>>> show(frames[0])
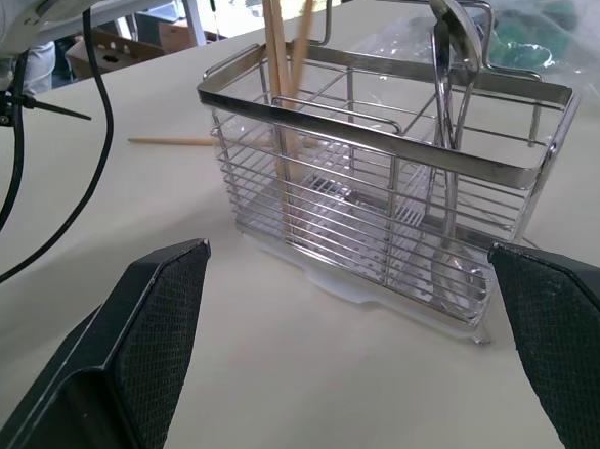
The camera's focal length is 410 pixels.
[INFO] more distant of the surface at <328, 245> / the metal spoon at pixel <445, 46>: the surface at <328, 245>
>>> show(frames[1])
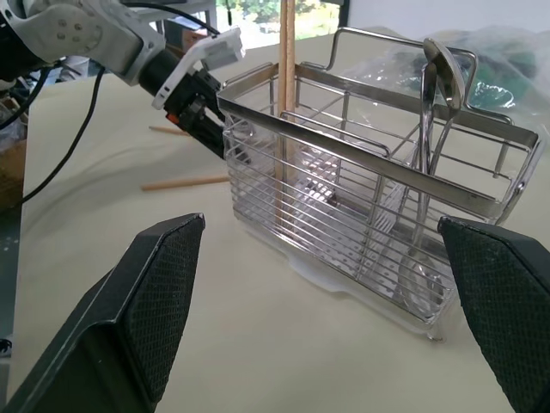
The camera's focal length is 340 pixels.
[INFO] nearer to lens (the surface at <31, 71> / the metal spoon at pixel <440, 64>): the metal spoon at pixel <440, 64>
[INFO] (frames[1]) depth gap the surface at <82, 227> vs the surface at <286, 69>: 5.9 centimetres
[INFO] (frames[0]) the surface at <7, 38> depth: 24.0 centimetres
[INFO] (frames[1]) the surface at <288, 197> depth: 26.4 centimetres
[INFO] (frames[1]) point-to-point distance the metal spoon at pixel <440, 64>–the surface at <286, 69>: 12.1 centimetres
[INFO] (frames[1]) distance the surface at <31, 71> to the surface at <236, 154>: 21.3 centimetres
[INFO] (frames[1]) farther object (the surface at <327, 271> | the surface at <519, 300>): the surface at <327, 271>
